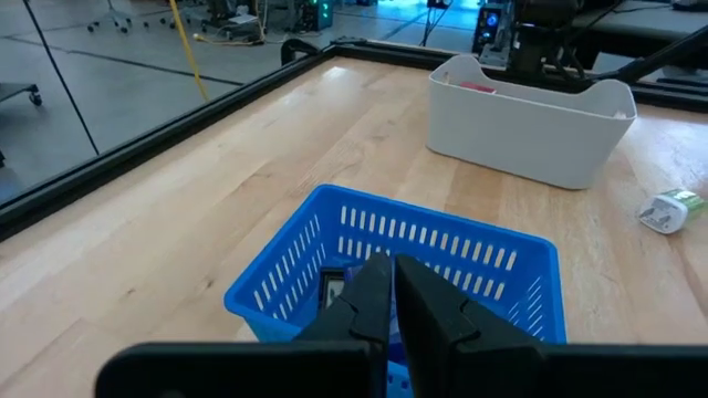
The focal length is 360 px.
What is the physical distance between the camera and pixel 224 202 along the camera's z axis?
1.092 feet

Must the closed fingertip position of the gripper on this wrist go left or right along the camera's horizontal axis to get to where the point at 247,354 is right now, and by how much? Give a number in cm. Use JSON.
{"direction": "left", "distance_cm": 2.1}

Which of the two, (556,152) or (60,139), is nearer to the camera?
(556,152)

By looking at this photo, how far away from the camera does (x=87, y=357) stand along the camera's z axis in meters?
0.21

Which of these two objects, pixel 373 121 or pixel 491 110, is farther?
pixel 373 121

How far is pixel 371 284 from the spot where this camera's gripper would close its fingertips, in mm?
28

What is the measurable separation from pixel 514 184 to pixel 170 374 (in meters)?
0.39

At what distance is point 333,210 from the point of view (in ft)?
0.85

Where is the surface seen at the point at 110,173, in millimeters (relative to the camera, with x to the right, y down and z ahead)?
(-246, -29, 353)

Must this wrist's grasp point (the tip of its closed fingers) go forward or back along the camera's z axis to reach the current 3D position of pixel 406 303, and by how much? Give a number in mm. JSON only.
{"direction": "back", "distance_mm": 22}

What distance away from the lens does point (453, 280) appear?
251mm

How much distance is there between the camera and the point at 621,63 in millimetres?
890

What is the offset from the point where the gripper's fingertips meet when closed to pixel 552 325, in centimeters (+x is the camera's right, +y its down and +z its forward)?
(8.4, 4.0, 6.2)

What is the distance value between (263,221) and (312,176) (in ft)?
0.27

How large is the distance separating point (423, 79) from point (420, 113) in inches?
6.51

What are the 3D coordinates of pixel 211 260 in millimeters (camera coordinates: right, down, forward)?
(-112, 45, 275)

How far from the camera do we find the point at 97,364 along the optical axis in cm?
20.7

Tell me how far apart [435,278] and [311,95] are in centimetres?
52.0

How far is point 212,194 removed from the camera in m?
0.34

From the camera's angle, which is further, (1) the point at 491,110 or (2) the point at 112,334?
(1) the point at 491,110

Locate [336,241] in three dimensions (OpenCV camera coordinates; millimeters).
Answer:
(-15, 29, 268)

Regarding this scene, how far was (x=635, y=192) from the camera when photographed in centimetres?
37.5

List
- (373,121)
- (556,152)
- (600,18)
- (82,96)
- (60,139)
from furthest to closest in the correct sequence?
1. (82,96)
2. (60,139)
3. (600,18)
4. (373,121)
5. (556,152)

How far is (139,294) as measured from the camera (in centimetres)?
24.7

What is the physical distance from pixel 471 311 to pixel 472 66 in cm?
47.1

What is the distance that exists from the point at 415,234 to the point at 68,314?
0.23m

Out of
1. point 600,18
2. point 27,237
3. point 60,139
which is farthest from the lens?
point 60,139
